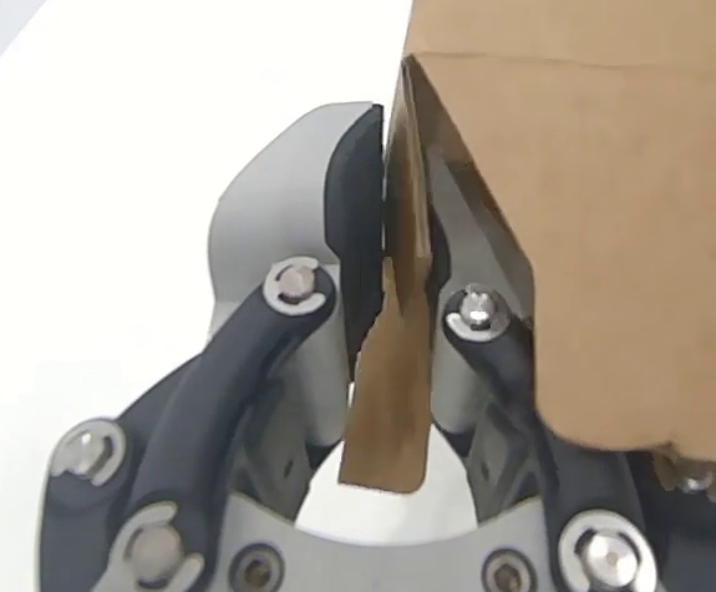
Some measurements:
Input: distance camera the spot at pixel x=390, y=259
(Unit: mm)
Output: 115 mm
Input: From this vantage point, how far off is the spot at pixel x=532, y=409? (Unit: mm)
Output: 76 mm
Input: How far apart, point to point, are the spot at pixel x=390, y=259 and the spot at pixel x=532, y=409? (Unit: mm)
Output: 46 mm
